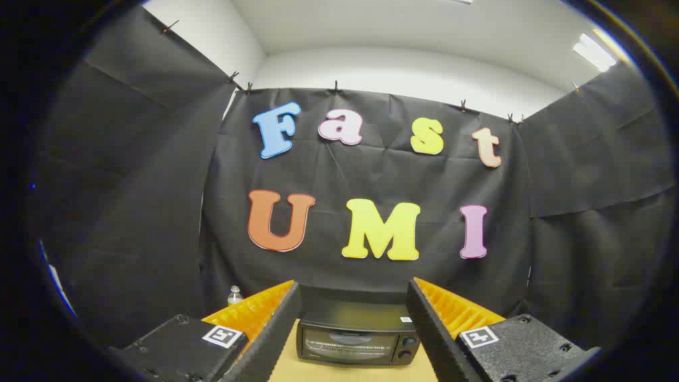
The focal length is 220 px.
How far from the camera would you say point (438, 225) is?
928mm

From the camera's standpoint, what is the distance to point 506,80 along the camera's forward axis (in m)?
1.419

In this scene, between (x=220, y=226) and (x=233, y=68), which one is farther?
(x=233, y=68)

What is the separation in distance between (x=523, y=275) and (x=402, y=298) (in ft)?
2.479

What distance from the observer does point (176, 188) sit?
0.736m

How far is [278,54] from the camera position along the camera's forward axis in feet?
5.984

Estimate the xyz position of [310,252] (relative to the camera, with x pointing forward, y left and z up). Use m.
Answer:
(0.890, 0.126, -0.303)

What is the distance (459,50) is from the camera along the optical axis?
1.510m

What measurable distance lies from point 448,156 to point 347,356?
3.740ft

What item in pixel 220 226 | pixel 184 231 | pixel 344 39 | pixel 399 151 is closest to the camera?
pixel 184 231

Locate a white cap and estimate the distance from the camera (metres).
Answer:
[234,295], 0.577 metres

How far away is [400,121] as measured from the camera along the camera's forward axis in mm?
1099

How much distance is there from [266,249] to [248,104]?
94.5cm

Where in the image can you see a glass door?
(357, 343)

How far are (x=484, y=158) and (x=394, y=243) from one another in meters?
0.770

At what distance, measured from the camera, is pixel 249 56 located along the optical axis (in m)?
1.582

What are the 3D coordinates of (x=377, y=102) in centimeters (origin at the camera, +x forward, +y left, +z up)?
(113.0, -20.8, 58.6)

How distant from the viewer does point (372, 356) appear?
0.410 meters

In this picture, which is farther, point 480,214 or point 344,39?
point 344,39
